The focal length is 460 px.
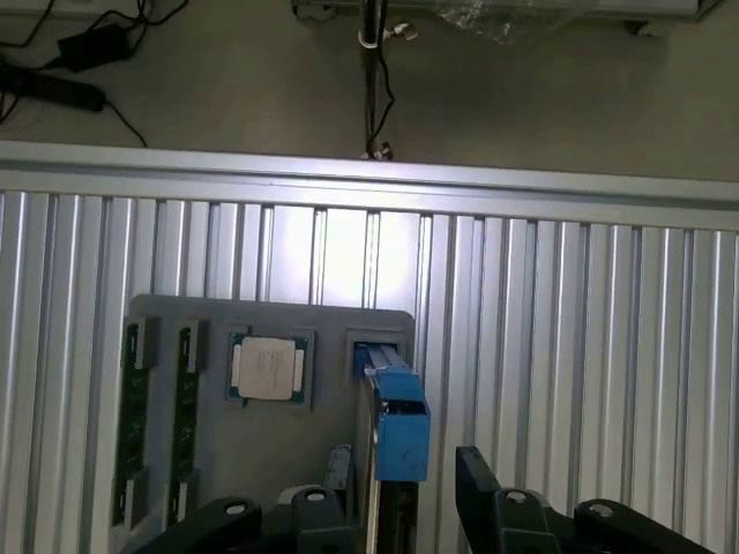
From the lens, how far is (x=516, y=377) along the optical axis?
13.15 inches

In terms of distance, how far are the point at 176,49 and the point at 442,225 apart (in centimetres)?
116.2

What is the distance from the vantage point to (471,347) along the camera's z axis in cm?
33.6

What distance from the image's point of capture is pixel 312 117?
3.878 feet

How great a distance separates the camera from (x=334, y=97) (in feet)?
3.886

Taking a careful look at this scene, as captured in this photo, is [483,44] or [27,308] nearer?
[27,308]

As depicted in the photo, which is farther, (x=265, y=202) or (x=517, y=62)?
(x=517, y=62)

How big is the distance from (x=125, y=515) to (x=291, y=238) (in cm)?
21.6

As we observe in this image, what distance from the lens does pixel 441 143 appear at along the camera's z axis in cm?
117.4

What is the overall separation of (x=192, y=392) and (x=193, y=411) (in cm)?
1.4

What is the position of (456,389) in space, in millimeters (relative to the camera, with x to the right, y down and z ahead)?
(65, 79, 333)

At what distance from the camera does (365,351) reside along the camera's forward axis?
298 mm

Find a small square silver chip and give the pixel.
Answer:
(268,369)

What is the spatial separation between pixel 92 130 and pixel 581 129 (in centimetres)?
127.7

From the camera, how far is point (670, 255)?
340mm

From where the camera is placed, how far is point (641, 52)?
1204 millimetres

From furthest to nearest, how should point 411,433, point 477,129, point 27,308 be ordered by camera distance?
1. point 477,129
2. point 27,308
3. point 411,433

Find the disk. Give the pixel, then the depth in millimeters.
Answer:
[398,421], 173 millimeters

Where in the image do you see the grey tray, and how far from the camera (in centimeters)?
[163,317], 32.0 centimeters

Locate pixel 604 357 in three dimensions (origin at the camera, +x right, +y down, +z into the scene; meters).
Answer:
(0.176, 0.056, 0.336)
